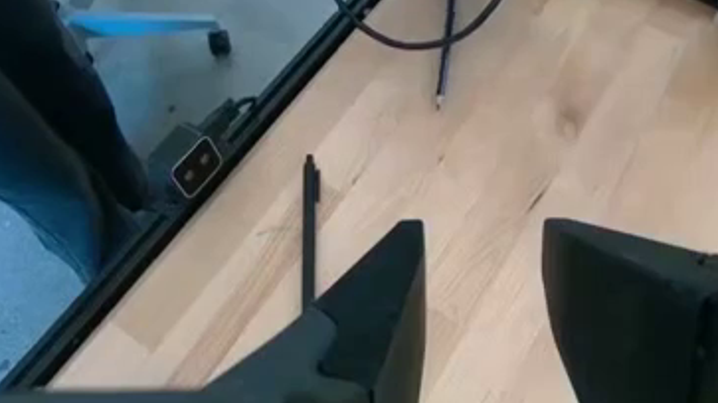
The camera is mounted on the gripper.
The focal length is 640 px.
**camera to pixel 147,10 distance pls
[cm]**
173.1

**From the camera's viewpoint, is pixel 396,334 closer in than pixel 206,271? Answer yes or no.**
yes

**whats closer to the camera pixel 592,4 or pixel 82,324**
pixel 82,324

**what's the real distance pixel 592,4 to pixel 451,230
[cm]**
28.4

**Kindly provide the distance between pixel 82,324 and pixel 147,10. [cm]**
139.9

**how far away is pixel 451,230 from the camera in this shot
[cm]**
52.4

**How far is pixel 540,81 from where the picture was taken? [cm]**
57.5

